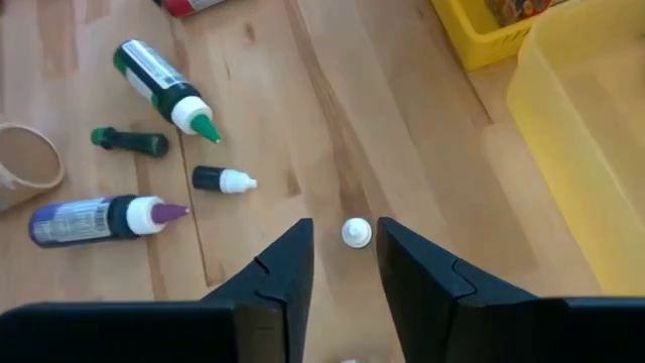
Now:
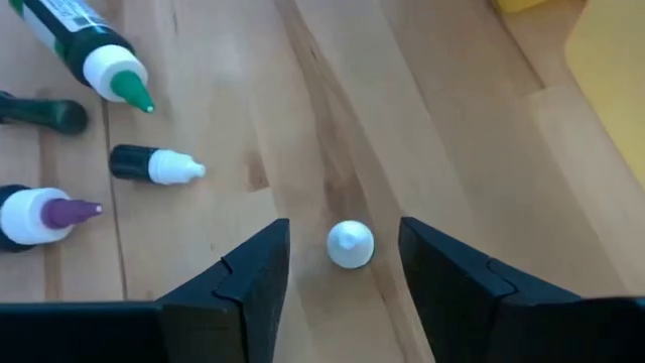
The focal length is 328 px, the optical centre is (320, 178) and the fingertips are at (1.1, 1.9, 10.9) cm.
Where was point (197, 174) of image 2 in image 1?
[252, 187]
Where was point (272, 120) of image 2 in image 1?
[302, 147]
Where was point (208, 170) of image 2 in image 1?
[258, 184]
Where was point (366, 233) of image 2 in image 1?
[366, 225]
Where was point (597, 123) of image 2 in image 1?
[527, 150]
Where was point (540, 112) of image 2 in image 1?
[489, 141]
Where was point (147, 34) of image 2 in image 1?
[207, 81]
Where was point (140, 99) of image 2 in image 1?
[210, 134]
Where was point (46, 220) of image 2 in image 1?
[154, 218]
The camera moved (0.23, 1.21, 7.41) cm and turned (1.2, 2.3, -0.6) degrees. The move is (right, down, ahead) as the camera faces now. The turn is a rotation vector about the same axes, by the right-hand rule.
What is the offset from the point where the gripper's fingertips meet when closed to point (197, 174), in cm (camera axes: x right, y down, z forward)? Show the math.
In image 1: (252, 187)
Lens distortion: small
With the camera's turn undone = (252, 187) rotated by (-1.2, -2.3, 0.6) degrees = (238, 193)
Shift in x = 238 − 197 = 41 px
Pixels from centre = 238 − 320 = -82 px
Depth = (focal length × move right − pixels from centre × move ahead) ÷ shift = (328 × 0.23 − (-82) × 7.41) ÷ 41 = (75.44 − (-607.62)) ÷ 41 = 683.06 ÷ 41 = 16.7 cm
Right of the camera = (x − centre x) × depth ÷ focal length = (197 − 320) × 16.7 ÷ 328 = -6.3 cm
Down from the camera = (y − centre y) × depth ÷ focal length = (174 − 178) × 16.7 ÷ 328 = -0.2 cm
From the fingertips = (right, down, depth) − fingertips = (-6.3, -0.2, 16.7) − (1.1, 1.9, 10.9) = (-7.4, -2.1, 5.8) cm
Is that point where the fingertips would close? no
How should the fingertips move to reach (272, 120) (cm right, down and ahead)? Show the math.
In image 1: (302, 147)
Lens distortion: small
With the camera's turn undone = (302, 147) rotated by (-1.2, -2.3, 0.6) degrees = (289, 154)
Shift in y = 154 − 120 = 34 px
Pixels from centre = 154 − 178 = -24 px
Depth = (focal length × move down − pixels from centre × move ahead) ÷ shift = (328 × 1.21 − (-24) × 7.41) ÷ 34 = (396.88 − (-177.84)) ÷ 34 = 574.72 ÷ 34 = 16.9 cm
Right of the camera = (x − centre x) × depth ÷ focal length = (272 − 320) × 16.9 ÷ 328 = -2.5 cm
Down from the camera = (y − centre y) × depth ÷ focal length = (120 − 178) × 16.9 ÷ 328 = -3.0 cm
From the fingertips = (right, down, depth) − fingertips = (-2.5, -3.0, 16.9) − (1.1, 1.9, 10.9) = (-3.6, -4.9, 6.0) cm
Is that point where the fingertips would close? no
